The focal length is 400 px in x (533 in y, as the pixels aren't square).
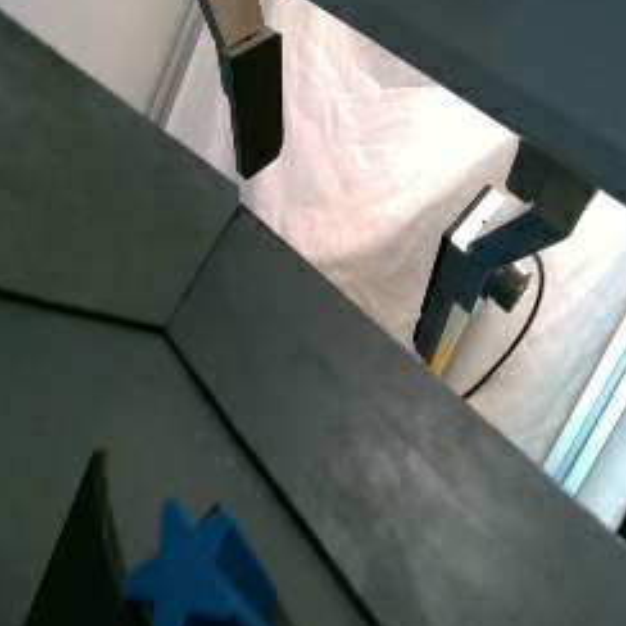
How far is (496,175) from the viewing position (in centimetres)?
54.3

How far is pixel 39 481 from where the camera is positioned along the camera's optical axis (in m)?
0.242

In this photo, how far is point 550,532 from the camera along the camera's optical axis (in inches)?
14.23

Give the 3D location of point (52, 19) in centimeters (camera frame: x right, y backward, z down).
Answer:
(-50.3, -76.8, -42.6)

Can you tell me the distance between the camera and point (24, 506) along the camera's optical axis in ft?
0.733

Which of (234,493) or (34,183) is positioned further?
(34,183)

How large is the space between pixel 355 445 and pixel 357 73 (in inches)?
19.59

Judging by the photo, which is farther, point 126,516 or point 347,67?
point 347,67

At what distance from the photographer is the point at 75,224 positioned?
1.358 feet

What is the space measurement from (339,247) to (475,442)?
308 mm

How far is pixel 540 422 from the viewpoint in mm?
485

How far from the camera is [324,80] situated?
0.717m

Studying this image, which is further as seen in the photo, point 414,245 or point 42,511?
point 414,245

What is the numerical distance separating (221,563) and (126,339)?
33.3cm

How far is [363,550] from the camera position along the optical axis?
0.352m

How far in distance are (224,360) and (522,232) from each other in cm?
38.7

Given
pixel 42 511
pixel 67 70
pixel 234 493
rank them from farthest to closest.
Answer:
pixel 67 70, pixel 234 493, pixel 42 511

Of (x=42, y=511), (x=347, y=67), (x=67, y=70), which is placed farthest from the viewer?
(x=347, y=67)

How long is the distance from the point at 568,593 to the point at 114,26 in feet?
3.391

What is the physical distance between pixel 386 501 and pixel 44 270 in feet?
1.202

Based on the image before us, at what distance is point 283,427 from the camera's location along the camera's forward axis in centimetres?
41.9

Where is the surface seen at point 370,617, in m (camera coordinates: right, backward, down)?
(0.047, -0.326, 0.187)

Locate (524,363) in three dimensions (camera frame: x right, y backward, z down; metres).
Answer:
(0.266, -0.504, 0.047)
